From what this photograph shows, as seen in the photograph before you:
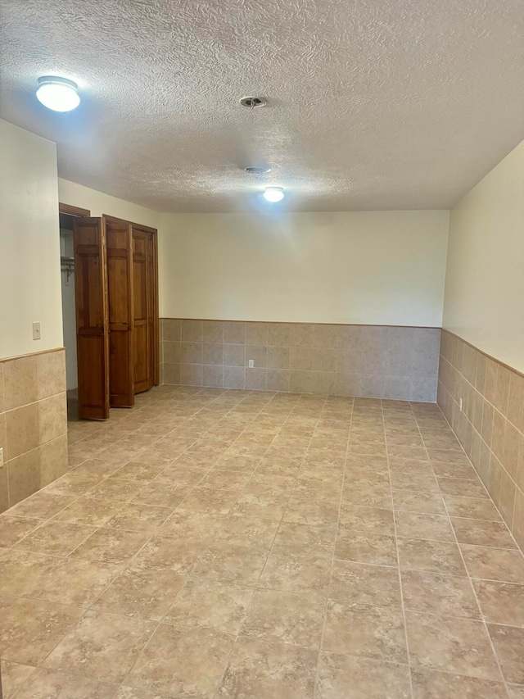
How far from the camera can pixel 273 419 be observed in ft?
16.0

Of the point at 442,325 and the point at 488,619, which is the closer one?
the point at 488,619

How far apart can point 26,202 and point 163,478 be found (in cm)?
205

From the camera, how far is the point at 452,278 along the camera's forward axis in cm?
511

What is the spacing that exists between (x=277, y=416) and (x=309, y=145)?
9.32 feet

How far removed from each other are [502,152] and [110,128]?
2550mm

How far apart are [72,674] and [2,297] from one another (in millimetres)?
2014

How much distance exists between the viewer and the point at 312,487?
3.24 metres

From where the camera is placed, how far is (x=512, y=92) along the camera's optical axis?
2.19 meters

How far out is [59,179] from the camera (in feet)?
13.8

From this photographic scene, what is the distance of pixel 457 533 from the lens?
8.69 feet

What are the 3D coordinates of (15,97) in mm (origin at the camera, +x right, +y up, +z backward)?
(-1257, 1280, -2352)

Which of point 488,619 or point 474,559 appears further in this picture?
point 474,559

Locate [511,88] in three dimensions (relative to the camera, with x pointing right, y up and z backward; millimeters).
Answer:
(1161, 1216, -2150)

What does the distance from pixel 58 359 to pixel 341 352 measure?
143 inches

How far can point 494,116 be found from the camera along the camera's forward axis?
2502 millimetres

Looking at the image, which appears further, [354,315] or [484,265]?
[354,315]

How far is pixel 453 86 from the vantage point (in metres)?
2.15

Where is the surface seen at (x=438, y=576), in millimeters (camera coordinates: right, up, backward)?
(861, -1106, -2252)

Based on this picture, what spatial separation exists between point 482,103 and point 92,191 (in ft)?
12.1

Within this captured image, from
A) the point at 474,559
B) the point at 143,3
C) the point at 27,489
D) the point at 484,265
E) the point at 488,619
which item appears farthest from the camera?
the point at 484,265

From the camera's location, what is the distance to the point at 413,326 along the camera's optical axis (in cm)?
572

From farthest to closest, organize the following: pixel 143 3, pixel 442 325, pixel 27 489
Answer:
pixel 442 325
pixel 27 489
pixel 143 3
